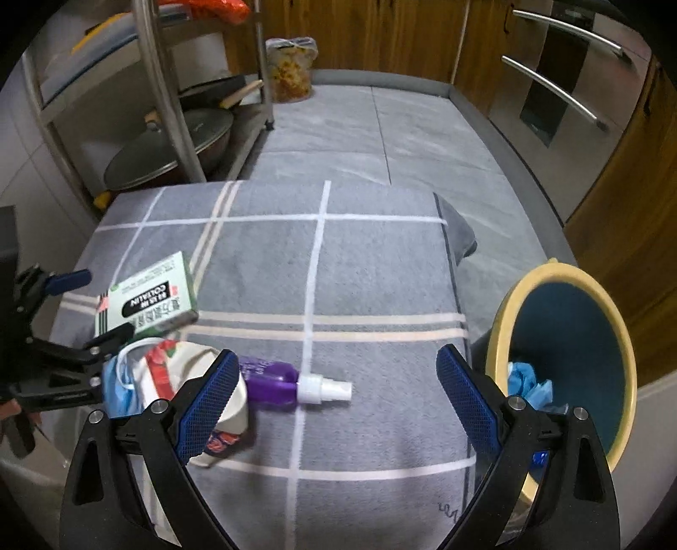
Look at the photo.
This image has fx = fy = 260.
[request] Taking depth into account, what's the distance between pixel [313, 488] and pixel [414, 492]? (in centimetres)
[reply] 7.5
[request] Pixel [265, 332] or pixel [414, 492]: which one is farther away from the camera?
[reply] pixel [265, 332]
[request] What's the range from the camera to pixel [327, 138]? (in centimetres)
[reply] 78.4
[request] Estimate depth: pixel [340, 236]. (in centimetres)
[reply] 26.2
